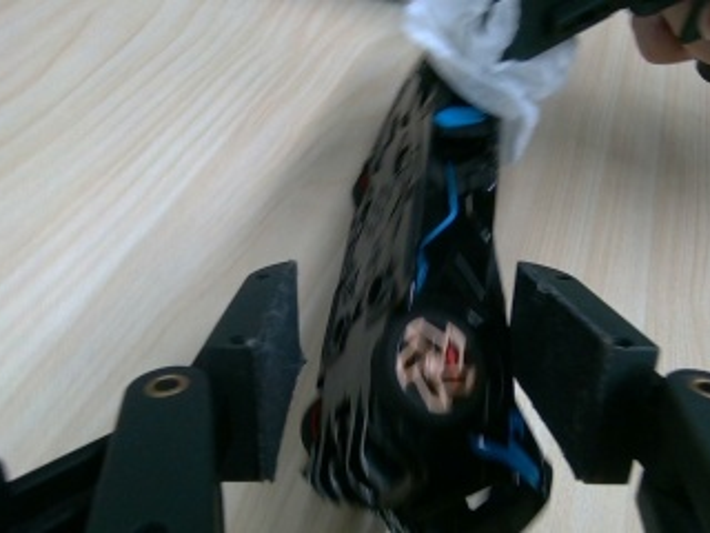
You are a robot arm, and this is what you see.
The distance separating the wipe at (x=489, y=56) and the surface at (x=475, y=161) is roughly 36 millimetres.
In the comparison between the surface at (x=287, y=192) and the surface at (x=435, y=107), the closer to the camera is the surface at (x=435, y=107).
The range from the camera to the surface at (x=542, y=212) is 209 millimetres.
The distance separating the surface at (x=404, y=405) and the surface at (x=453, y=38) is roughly 93 millimetres.
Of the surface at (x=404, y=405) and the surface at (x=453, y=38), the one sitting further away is the surface at (x=453, y=38).
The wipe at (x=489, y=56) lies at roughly 122 millimetres from the camera.
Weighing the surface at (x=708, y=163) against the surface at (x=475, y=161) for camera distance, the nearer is the surface at (x=475, y=161).
